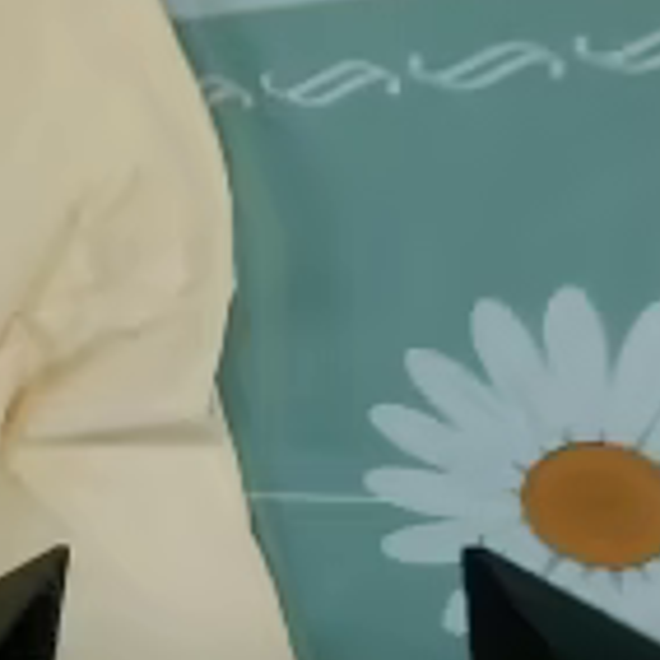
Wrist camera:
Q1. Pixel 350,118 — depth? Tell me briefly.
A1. Maybe 25.2 centimetres.

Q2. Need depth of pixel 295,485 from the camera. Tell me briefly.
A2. 29.7 centimetres, roughly.

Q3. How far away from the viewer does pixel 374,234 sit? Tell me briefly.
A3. Somewhere near 26.1 centimetres.

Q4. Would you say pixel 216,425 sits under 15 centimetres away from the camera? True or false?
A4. false

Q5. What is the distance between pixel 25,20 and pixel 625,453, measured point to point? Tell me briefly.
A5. Around 18.2 centimetres.

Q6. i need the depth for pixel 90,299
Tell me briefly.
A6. Close to 28.9 centimetres.

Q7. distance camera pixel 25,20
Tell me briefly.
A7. 26.2 centimetres or so.

